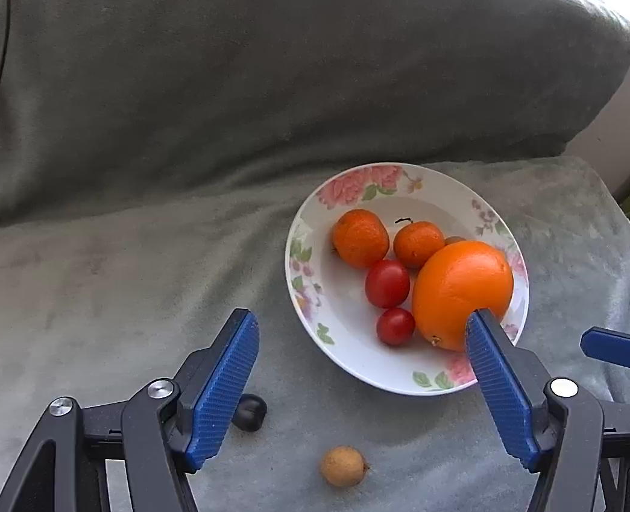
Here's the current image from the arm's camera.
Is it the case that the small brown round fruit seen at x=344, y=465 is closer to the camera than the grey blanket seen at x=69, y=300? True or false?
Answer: True.
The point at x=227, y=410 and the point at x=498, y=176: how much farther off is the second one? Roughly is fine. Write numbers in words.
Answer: Twenty-four centimetres.
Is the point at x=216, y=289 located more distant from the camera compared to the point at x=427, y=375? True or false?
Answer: True.
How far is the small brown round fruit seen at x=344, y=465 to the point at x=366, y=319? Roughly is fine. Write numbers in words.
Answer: Ten centimetres.
